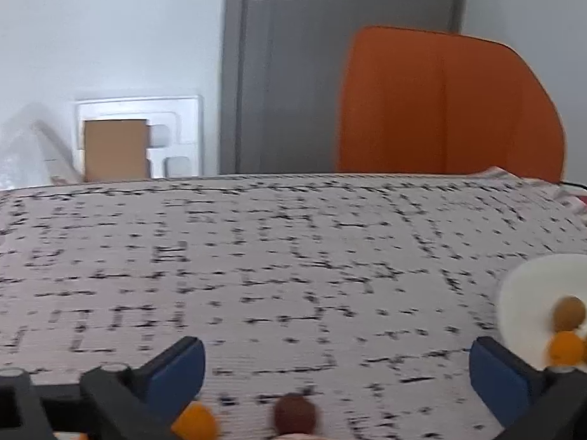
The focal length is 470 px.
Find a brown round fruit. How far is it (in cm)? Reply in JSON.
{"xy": [293, 413], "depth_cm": 21.8}
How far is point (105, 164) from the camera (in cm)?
153.9
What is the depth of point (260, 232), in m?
0.399
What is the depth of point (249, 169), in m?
1.767
